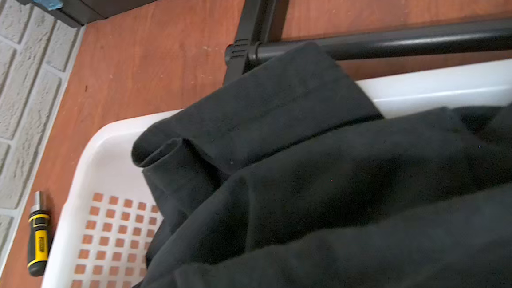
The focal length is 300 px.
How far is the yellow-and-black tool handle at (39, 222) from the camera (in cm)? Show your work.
Physical size: about 11.7 cm
Edge pixels: (37, 276), (41, 193)
Apparent size = sqrt((41 - 37)^2 + (276 - 193)^2) = 83 px
Depth = focal length * physical size / apparent size = 300 * 11.7 / 83 = 42.3 cm
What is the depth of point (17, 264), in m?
0.44
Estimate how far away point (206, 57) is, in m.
0.37
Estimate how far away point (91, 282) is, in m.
0.24
